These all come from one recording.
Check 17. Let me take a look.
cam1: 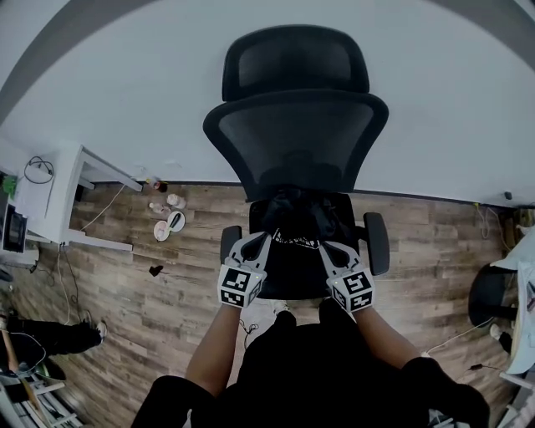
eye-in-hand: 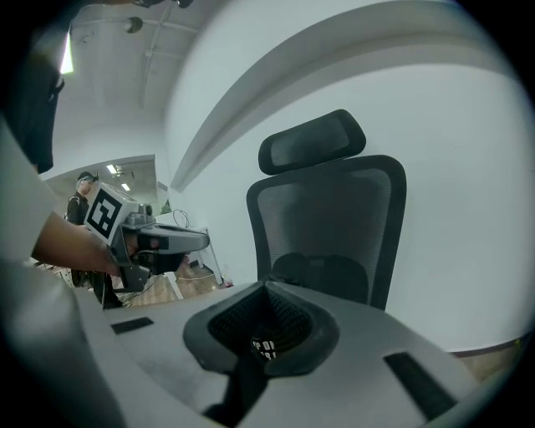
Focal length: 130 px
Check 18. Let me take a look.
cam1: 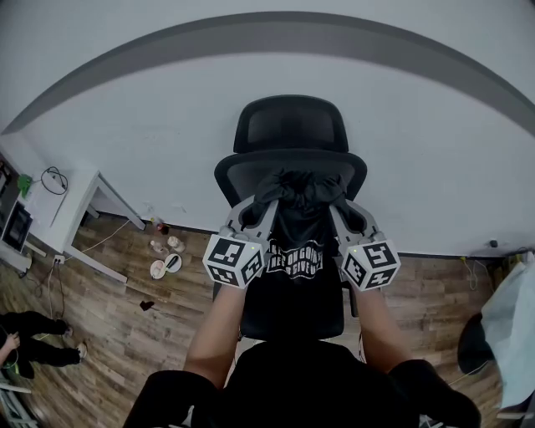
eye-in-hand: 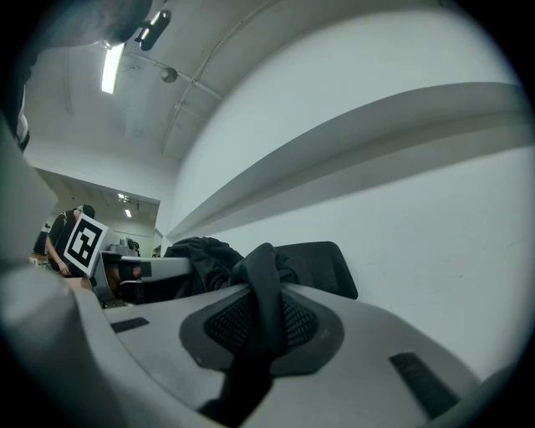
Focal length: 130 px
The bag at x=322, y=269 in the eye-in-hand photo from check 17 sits 34.9 centimeters from the camera.
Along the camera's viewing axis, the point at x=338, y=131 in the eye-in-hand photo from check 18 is 28.6 centimeters out.
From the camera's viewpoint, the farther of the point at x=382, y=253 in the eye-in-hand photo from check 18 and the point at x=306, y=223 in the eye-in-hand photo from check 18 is the point at x=306, y=223 in the eye-in-hand photo from check 18.
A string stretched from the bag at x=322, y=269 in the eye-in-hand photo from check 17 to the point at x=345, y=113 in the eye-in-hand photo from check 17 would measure 47.6 centimeters.
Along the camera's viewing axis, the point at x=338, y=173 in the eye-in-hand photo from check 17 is 33.1 centimeters out.
